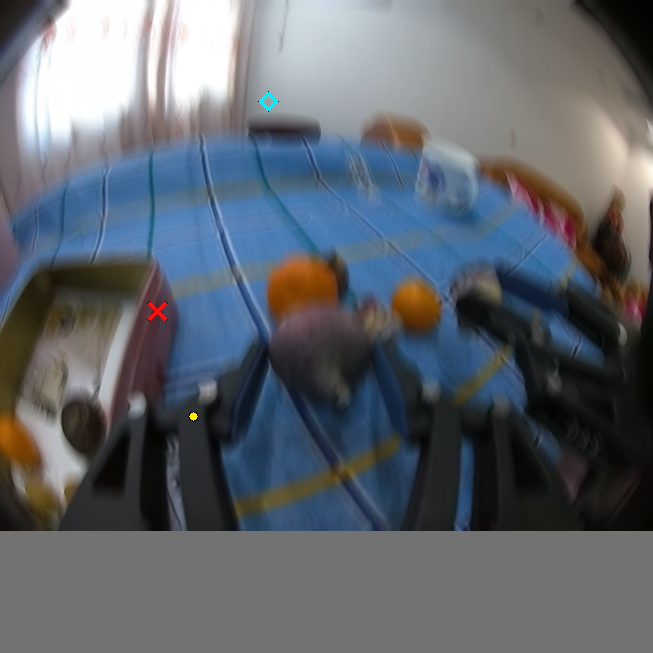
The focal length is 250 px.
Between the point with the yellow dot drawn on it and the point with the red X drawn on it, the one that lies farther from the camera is the point with the red X drawn on it.
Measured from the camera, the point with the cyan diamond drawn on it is 1924 millimeters away.
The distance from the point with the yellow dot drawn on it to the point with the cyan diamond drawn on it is 2604 millimeters.
